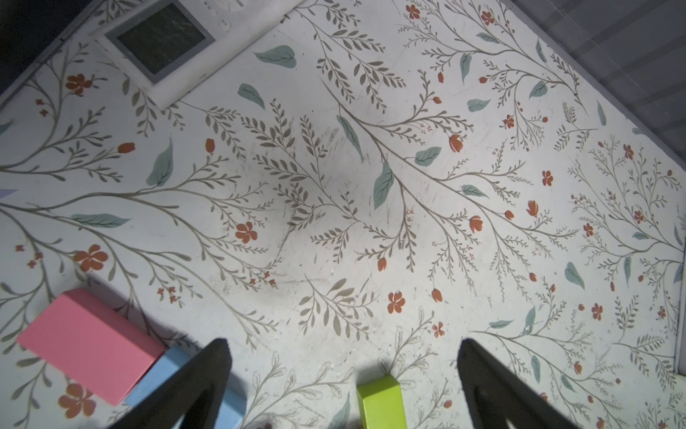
### From the end effector's own viewpoint, up or down to point at the lime green block @ (379,395)?
Down, in the camera frame.

### Tell me how to nudge the arm so it's aiming right at the blue block @ (232,410). I need it in meters.
I'd say 0.067 meters to the left and 0.077 meters down.

### Robot, is the pink block @ (79,334) under 0.08 meters from your finger tips? Answer yes or no.
No

### How far away along the pointing direction is the blue block @ (232,410) from the gripper fingertips, in meters?
About 0.018 meters.

### Ignoring left-right and up-down, how far ahead of the fingers along the approach axis is the lime green block @ (379,395), in meters?
Approximately 0.035 meters.

### Work out how far left or right the lime green block @ (379,395) is from the claw. I need it in meters.
Best guess: 0.026 meters to the right.

